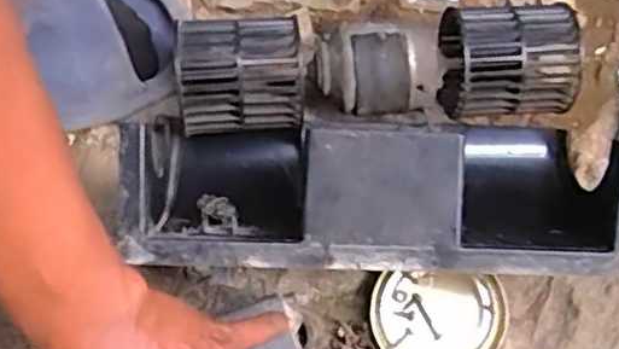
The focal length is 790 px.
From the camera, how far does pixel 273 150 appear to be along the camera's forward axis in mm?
619

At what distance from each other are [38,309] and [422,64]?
0.331 meters

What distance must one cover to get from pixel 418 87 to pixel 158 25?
0.218 m

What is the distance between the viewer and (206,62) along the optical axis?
55.3 centimetres

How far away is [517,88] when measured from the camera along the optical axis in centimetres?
58.6

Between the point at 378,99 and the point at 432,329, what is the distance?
0.180m

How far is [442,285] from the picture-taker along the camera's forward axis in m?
0.607

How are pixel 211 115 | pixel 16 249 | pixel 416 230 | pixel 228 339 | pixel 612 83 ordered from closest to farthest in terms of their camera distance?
pixel 16 249
pixel 228 339
pixel 416 230
pixel 211 115
pixel 612 83

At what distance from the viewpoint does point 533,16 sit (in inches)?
22.90

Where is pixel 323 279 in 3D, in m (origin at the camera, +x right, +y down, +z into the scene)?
(0.011, 0.083, 0.620)

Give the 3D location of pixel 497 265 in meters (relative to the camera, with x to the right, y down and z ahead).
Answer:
(0.125, 0.060, 0.521)

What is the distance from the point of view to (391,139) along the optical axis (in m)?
0.511

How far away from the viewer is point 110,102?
62.5cm

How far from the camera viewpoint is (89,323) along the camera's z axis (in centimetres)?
36.9

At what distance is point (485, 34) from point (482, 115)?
8.0cm

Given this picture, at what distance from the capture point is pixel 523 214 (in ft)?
1.913

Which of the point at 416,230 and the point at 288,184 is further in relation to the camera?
the point at 288,184

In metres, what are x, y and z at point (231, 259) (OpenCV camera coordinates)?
(-0.051, 0.055, 0.515)

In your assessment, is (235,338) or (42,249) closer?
(42,249)

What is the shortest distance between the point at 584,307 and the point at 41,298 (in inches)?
16.76

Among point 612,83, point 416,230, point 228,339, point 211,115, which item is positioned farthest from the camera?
point 612,83

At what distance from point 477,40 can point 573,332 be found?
23.7 centimetres
